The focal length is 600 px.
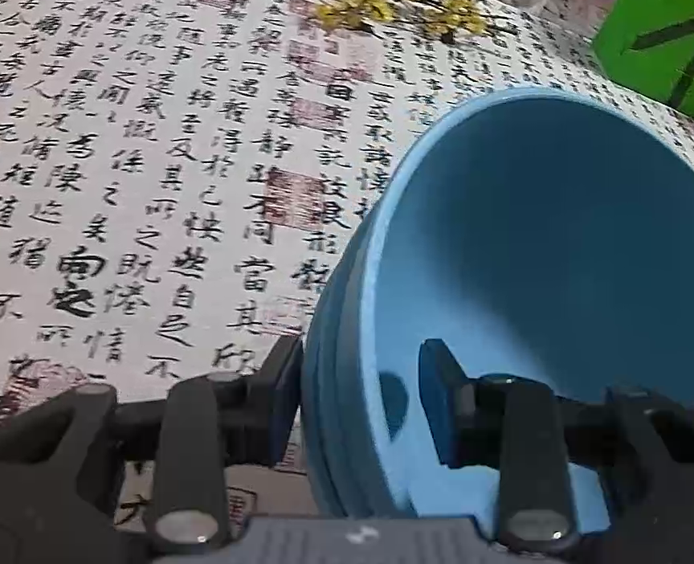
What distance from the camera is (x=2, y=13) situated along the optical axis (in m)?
0.413

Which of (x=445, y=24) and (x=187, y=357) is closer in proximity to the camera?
(x=187, y=357)

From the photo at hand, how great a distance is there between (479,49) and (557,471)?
0.624 metres

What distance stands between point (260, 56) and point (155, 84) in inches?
4.10

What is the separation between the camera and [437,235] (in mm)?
189

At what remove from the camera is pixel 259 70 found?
46.6 centimetres

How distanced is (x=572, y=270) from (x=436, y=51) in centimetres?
44.1

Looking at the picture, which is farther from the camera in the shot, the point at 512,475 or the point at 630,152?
the point at 630,152

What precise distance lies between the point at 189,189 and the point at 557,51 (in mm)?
546

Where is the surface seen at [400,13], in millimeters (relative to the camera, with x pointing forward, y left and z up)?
(615, -58, 295)

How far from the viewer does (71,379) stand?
0.883 ft

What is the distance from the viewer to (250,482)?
27.0 cm

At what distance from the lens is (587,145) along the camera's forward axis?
0.592ft

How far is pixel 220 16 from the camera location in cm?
50.2

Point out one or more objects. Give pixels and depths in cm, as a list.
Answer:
- tabletop (51,151): 34.8 cm

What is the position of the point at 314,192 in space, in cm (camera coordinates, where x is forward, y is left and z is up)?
(39.9, 2.2, 6.0)

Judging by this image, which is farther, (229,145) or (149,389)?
(229,145)

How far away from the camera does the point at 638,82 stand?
694mm
